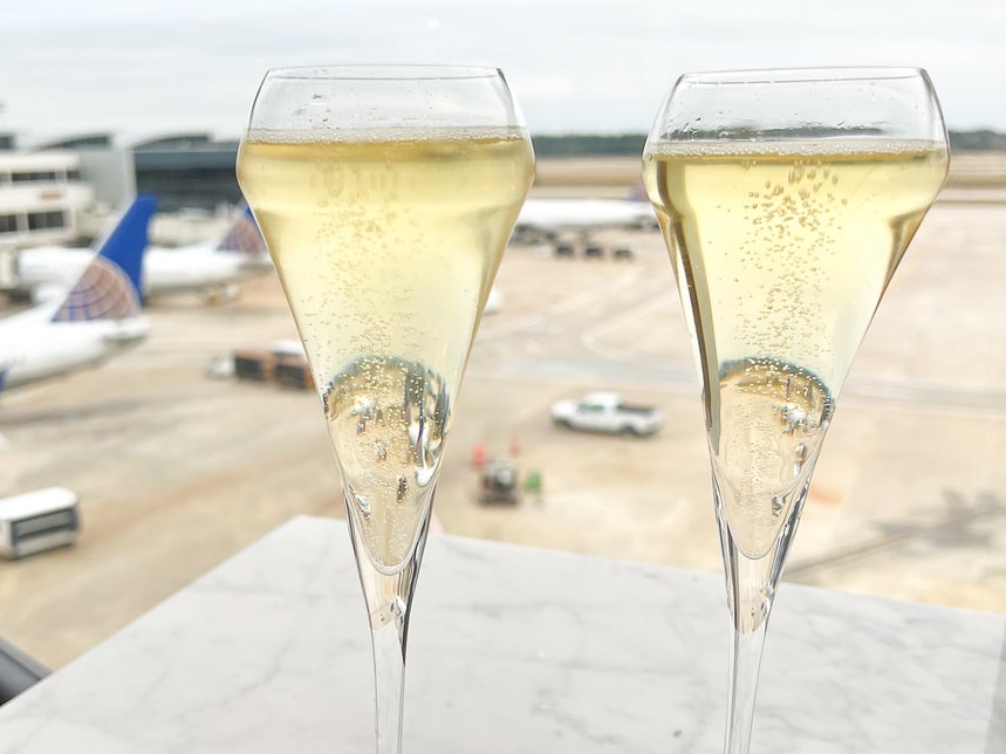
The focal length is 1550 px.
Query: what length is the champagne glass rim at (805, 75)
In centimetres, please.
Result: about 5.9 centimetres
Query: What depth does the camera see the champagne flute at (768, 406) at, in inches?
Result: about 15.4 inches
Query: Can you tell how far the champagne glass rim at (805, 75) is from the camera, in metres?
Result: about 0.366 metres
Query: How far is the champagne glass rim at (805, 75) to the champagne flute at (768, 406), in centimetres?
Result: about 8.1 centimetres
